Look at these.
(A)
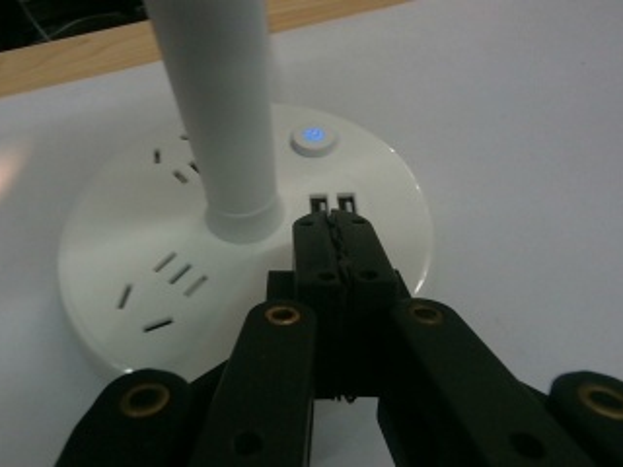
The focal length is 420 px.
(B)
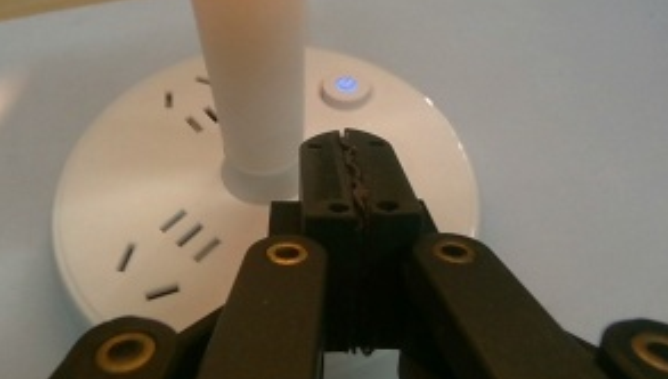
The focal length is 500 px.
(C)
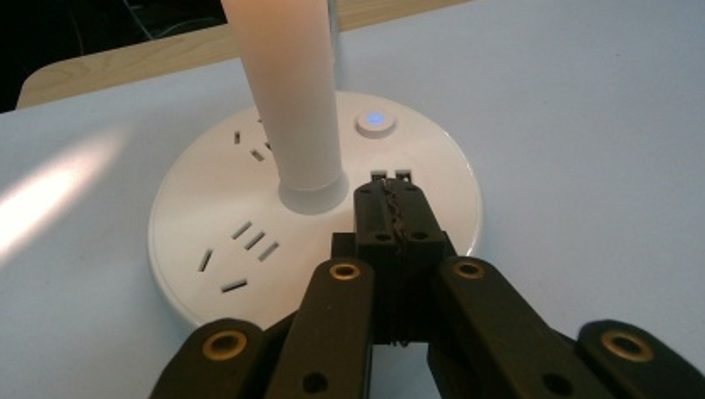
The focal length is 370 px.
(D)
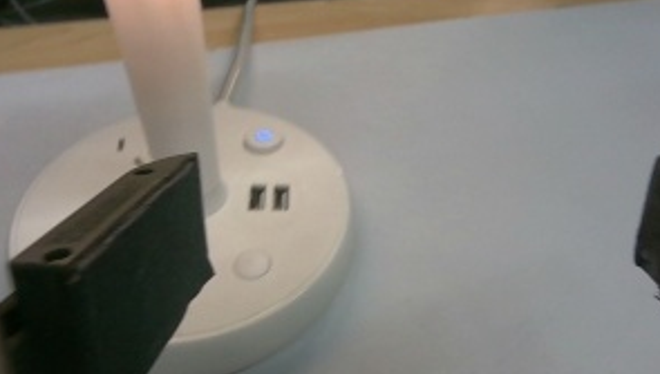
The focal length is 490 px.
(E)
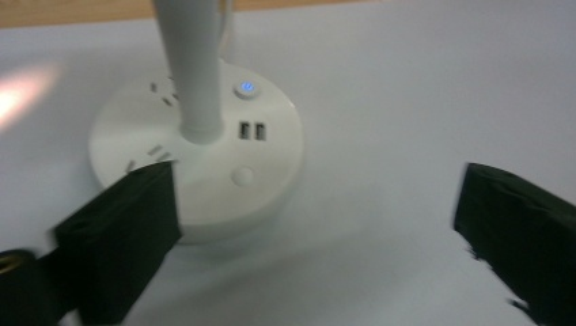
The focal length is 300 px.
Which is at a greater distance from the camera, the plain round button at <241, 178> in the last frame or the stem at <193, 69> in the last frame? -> the plain round button
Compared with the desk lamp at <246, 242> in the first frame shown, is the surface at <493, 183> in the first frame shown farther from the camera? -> yes
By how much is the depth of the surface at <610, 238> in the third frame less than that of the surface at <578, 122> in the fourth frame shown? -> 5.4 inches
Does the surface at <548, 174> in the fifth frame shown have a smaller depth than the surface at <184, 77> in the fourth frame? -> no
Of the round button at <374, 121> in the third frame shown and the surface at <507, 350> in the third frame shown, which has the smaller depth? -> the surface at <507, 350> in the third frame shown
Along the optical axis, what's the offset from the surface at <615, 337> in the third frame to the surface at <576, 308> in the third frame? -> approx. 2.9 inches
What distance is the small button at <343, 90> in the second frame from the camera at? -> approx. 6.0 inches
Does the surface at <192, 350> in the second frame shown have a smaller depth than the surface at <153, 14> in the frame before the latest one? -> yes
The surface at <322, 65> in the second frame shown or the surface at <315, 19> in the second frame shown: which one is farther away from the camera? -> the surface at <315, 19> in the second frame shown
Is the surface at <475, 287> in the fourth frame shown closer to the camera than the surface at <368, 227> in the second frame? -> no
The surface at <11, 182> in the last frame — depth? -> approx. 6.4 inches
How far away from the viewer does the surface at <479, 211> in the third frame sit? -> approx. 4.8 inches
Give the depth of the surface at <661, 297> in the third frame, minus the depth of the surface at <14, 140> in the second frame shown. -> -1.9 inches
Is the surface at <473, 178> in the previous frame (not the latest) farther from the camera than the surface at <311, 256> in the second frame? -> yes
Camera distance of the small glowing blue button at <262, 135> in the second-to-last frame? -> approx. 8.1 inches
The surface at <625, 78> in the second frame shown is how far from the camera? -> approx. 8.4 inches
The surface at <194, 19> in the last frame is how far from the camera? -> approx. 4.0 inches
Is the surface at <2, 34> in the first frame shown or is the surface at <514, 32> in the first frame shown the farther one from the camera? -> the surface at <2, 34> in the first frame shown
